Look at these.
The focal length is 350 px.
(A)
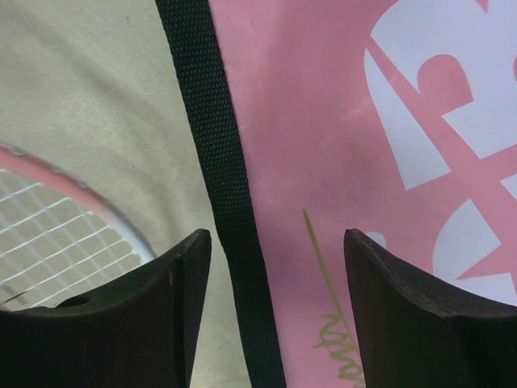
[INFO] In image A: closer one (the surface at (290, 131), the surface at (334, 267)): the surface at (290, 131)
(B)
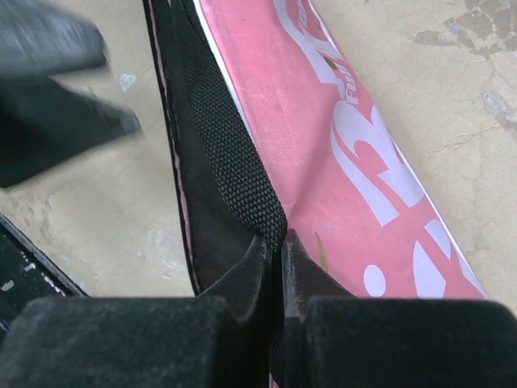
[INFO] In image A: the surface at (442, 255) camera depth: 17 centimetres
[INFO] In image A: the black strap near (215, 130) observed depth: 15 centimetres
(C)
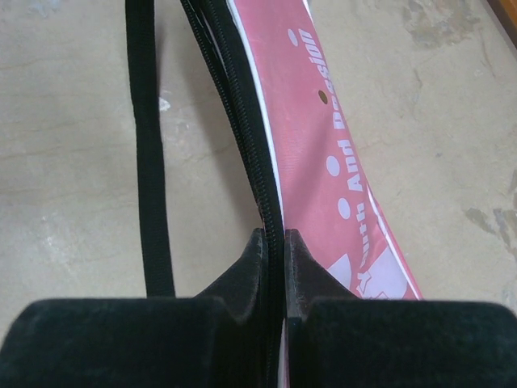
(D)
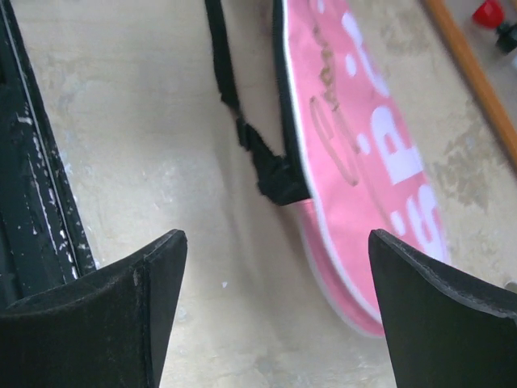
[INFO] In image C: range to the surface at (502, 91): 31 centimetres
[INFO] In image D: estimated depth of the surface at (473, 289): 8 centimetres
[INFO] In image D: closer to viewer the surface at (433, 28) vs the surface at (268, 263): the surface at (268, 263)
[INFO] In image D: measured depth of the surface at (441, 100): 45 centimetres
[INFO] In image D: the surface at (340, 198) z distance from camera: 23 centimetres
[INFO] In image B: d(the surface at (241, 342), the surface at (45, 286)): 36 centimetres
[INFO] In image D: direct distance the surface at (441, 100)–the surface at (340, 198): 32 centimetres
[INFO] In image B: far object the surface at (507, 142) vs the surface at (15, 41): the surface at (507, 142)
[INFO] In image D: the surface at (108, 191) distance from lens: 33 centimetres
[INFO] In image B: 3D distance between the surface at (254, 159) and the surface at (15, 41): 8 centimetres
